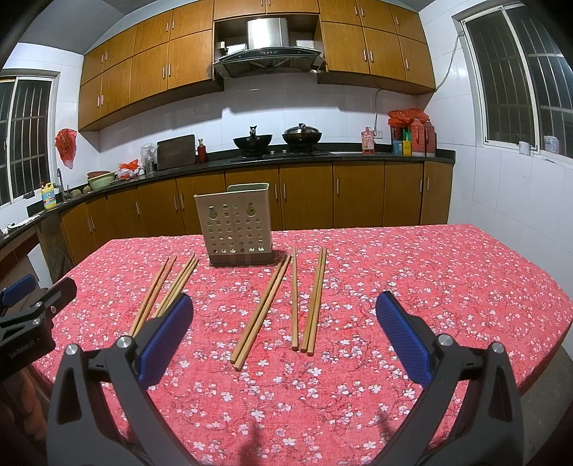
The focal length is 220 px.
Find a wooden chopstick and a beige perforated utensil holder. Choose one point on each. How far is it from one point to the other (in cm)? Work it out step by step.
Wooden chopstick: at (253, 334), depth ≈ 25.1 cm
Beige perforated utensil holder: at (235, 217), depth ≈ 38.2 cm
Offset in the image plane ≈ 16.0 cm
Depth offset = 38.2 − 25.1 = 13.1 cm
Distance = √(offset in the image plane² + depth offset²) = √(16.0² + 13.1²) = 20.7 cm
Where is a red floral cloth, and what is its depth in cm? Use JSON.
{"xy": [333, 407], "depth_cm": 15.6}
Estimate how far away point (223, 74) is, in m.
1.55
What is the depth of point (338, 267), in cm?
39.4
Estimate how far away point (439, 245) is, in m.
0.44
